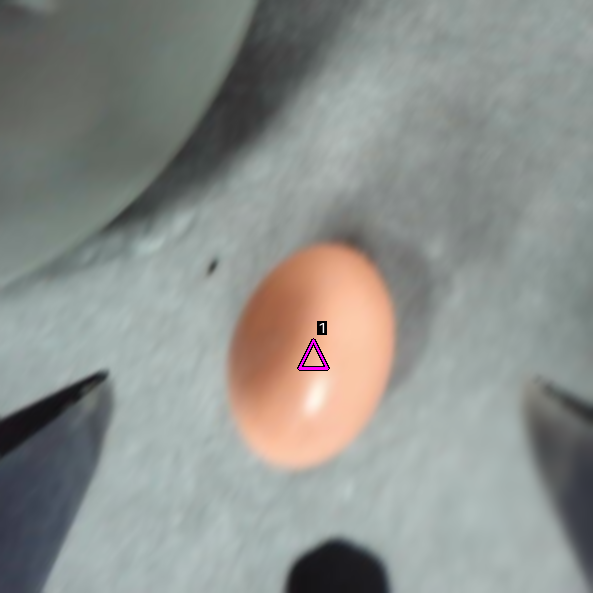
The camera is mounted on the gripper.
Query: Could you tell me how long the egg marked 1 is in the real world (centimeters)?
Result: 6.0
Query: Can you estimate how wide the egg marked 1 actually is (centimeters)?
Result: 4.2
